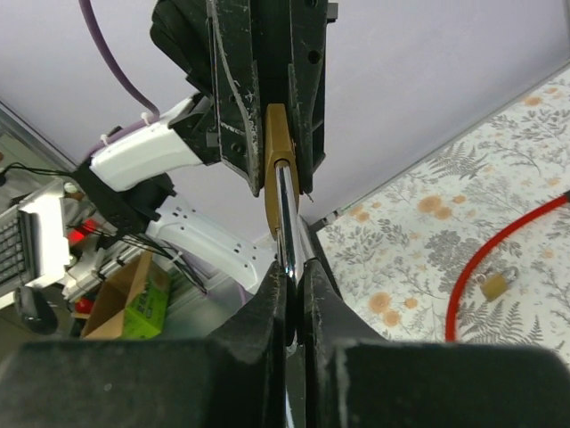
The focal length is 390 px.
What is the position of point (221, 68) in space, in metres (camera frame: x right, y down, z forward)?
(-0.038, -0.086, 0.230)

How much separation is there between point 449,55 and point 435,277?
481 mm

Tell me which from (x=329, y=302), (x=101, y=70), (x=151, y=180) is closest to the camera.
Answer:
(x=329, y=302)

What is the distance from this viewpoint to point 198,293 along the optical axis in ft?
3.183

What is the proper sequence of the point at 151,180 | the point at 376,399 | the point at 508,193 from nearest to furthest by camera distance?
the point at 376,399
the point at 151,180
the point at 508,193

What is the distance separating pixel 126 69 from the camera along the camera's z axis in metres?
0.706

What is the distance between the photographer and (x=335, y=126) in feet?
2.748

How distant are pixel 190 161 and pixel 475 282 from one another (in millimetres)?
440

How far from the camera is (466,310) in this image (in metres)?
0.540

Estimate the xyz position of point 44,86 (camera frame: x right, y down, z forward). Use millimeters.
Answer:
(-428, -227, 698)

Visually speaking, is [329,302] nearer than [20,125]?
Yes

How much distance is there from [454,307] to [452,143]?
0.394 meters

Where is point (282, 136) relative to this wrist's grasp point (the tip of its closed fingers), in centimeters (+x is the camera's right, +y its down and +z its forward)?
(-0.6, -5.6, 3.0)

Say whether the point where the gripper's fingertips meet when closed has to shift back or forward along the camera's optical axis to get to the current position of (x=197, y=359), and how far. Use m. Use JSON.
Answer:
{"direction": "back", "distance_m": 0.116}

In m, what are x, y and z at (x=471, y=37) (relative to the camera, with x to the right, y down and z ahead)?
(0.384, -0.364, 0.777)

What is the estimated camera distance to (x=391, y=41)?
0.757m

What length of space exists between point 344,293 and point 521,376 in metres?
0.682

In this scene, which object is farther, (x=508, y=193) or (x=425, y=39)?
(x=425, y=39)

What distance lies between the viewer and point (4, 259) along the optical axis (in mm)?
769

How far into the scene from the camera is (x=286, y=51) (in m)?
0.234

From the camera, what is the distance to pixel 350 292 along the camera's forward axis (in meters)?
0.686

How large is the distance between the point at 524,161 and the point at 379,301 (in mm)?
355

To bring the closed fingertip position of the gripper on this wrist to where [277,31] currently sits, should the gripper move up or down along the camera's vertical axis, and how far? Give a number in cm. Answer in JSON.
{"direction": "up", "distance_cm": 12.8}

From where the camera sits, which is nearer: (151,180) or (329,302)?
(329,302)

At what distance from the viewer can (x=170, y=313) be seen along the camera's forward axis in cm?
97.8

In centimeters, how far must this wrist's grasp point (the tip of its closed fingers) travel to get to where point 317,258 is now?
64.2

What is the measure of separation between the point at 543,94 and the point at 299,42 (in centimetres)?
74.5
